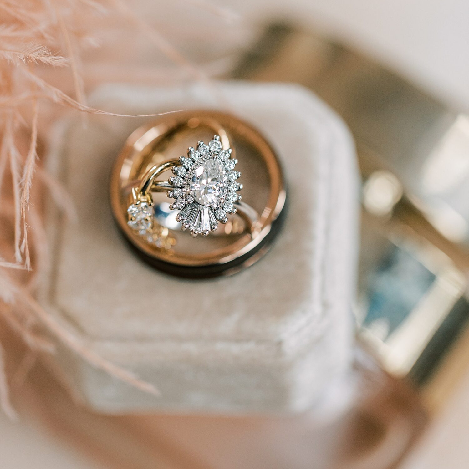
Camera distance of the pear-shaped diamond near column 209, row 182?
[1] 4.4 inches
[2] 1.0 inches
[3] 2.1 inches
[1]
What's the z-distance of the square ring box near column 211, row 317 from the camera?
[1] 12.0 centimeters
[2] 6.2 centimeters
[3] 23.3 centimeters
[1]
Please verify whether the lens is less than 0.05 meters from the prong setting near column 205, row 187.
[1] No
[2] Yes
[1]
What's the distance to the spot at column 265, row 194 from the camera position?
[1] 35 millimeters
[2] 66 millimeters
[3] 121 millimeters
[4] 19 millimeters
[3]
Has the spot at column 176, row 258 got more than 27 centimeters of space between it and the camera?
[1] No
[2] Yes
[1]
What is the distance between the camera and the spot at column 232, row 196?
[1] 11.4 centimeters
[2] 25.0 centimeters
[1]
